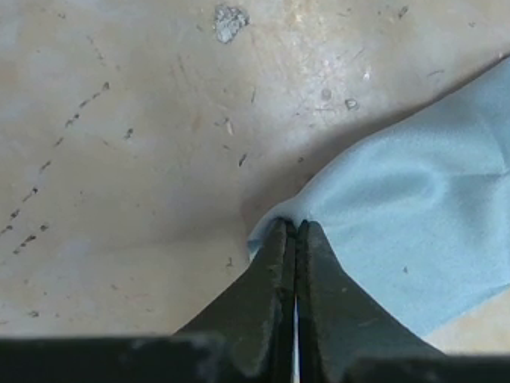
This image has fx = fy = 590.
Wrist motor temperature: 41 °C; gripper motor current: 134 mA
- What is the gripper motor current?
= 134 mA
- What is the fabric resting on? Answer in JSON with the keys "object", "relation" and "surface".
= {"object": "cloth", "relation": "on", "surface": "worn, marked beige surface"}
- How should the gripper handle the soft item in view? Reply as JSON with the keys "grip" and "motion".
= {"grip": "pinch a fold of the fabric firmly between the fingertips", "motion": "lift slowly so it doesn't slip or snag"}
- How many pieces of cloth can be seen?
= There is one piece of cloth.
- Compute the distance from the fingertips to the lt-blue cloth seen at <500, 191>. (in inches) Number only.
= 2.5
